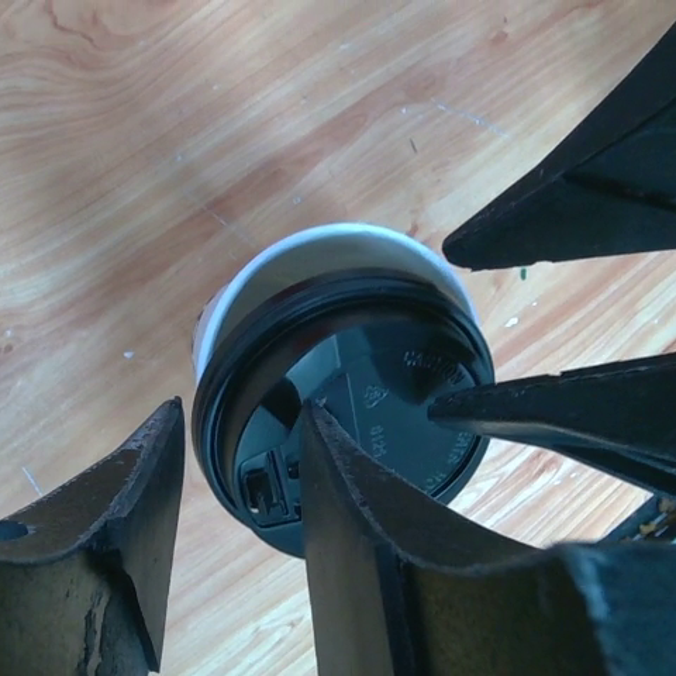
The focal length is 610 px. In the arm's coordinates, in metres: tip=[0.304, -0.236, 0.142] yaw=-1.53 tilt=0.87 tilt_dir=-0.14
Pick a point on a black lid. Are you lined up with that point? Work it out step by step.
Black lid: at (362, 344)
Going straight down, the gripper lands at: (235, 410)
Error right in the image ≈ 0.031 m
Error up in the image ≈ 0.018 m
Image right, in the arm's axes = (cos(yaw), sin(yaw)) = (cos(-1.53), sin(-1.53)) = (0.041, -0.999)
Image up, in the arm's axes = (-sin(yaw), cos(yaw)) = (0.999, 0.041)
Move = error right · image right + error up · image up = 0.031 · (0.041, -0.999) + 0.018 · (0.999, 0.041) = (0.019, -0.030) m
New position = tip + move = (0.304, -0.236) + (0.019, -0.030) = (0.323, -0.266) m
Distance to move = √(0.019² + (-0.030)²) = 0.036 m
Lined up (within 0.02 m)? 0.036 ≥ 0.02, so no
